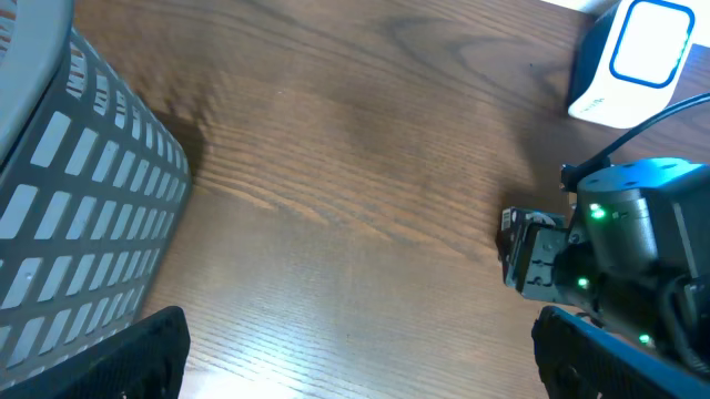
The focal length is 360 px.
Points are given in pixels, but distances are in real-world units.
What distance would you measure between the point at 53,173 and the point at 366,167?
11.67 inches

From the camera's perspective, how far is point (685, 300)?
18.7cm

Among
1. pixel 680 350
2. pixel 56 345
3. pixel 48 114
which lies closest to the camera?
pixel 48 114

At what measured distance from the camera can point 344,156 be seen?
42.2 cm

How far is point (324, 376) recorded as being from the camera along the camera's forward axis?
386 mm

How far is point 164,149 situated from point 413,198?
259 mm

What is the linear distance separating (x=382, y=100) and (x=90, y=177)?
31.5 cm

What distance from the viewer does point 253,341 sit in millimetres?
387

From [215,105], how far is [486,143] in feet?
1.069

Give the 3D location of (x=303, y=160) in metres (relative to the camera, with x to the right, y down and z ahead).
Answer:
(-0.062, -0.047, 0.419)

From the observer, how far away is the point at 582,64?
437 mm

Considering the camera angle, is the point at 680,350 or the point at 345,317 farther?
the point at 345,317

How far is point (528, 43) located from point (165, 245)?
0.495 m

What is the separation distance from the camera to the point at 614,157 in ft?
1.454

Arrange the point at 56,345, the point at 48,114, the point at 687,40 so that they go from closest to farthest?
the point at 48,114, the point at 56,345, the point at 687,40

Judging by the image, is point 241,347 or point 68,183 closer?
point 68,183

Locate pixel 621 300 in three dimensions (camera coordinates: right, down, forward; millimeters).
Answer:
(170, 65, 229)

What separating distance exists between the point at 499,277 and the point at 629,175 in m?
0.218

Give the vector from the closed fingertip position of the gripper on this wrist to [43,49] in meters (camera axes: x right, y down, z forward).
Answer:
(-0.118, -0.091, 0.040)

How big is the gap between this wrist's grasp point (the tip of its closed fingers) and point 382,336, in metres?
0.323

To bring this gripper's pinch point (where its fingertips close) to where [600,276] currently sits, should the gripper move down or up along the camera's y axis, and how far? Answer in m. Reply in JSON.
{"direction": "down", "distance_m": 0.020}

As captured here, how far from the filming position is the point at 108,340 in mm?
75

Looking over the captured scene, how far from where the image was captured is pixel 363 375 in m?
0.388

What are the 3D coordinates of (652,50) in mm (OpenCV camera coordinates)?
(318, -161, 383)

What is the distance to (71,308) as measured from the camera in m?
0.228

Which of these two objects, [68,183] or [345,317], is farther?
[345,317]

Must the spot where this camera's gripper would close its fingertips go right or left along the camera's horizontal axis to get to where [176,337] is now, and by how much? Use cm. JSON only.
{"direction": "left", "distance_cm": 4.6}
